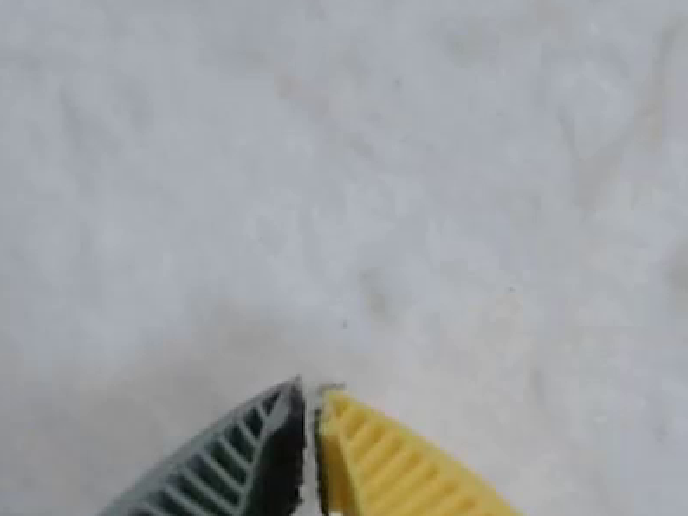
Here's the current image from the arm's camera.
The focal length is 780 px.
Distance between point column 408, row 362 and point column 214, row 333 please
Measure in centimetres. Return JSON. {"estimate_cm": 3.7}
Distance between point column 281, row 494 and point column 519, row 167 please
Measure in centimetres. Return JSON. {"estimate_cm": 7.7}
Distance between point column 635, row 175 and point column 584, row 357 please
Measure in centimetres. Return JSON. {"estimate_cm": 3.7}
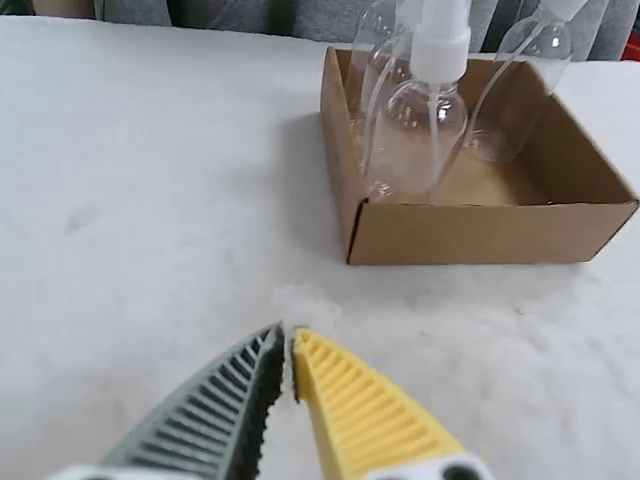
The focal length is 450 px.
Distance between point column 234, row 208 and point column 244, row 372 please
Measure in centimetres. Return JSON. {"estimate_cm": 17.9}
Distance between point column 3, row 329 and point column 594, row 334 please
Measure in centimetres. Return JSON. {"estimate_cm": 29.5}
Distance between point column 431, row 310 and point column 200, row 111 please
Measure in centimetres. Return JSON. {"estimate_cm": 22.0}
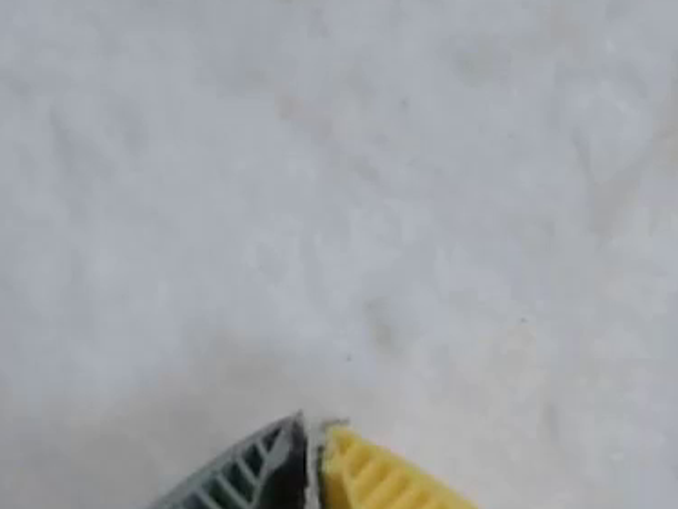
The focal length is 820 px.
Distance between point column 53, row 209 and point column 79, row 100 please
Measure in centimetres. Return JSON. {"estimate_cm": 2.2}
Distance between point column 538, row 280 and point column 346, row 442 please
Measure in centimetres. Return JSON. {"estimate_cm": 4.7}
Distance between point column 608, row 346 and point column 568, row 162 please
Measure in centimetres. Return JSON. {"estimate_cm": 3.5}
